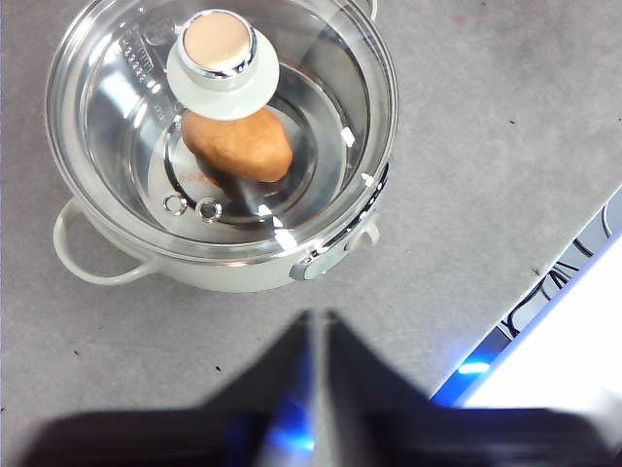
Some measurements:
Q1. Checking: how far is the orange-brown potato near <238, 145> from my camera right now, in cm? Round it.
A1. approximately 34 cm

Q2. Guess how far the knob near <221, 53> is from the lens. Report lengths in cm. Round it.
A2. approximately 25 cm

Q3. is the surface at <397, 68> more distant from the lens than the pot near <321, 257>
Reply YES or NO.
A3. YES

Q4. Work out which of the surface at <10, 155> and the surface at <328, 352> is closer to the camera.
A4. the surface at <328, 352>

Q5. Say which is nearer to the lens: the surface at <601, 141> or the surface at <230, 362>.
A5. the surface at <230, 362>

